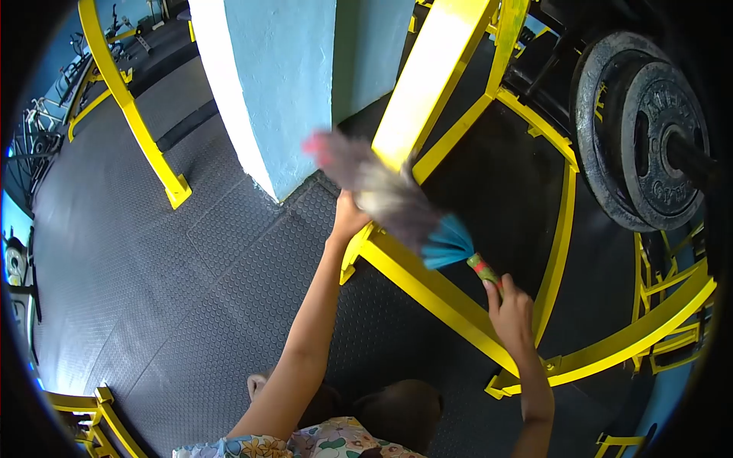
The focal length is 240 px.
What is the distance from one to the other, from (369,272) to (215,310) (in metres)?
0.500

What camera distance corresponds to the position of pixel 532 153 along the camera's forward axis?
3.516ft

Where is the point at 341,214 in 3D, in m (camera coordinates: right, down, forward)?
(-0.039, -0.014, 0.400)

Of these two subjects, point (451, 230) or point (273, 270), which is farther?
point (273, 270)

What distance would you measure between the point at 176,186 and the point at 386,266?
85.8 centimetres

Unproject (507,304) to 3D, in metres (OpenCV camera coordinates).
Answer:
(0.193, 0.111, 0.262)

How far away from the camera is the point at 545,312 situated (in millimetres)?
615

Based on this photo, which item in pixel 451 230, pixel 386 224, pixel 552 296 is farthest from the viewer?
pixel 552 296

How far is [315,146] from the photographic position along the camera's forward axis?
1.362 ft

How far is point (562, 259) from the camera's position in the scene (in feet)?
2.347

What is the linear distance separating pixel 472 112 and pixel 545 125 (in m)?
0.453

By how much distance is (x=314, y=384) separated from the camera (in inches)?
10.06

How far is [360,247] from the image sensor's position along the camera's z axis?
523mm

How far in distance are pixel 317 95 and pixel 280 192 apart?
1.068ft

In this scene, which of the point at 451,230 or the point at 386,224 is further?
the point at 386,224

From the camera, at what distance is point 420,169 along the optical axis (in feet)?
2.589

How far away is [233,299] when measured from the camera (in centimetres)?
60.4

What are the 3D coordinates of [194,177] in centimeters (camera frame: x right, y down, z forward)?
(-68.4, -18.2, 74.9)

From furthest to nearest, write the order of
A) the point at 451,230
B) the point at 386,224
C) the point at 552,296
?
1. the point at 552,296
2. the point at 386,224
3. the point at 451,230

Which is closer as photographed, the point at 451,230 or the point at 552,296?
the point at 451,230

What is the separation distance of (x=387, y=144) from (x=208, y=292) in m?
0.678

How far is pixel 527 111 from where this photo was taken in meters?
0.916

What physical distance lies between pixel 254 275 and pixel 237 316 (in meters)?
0.140
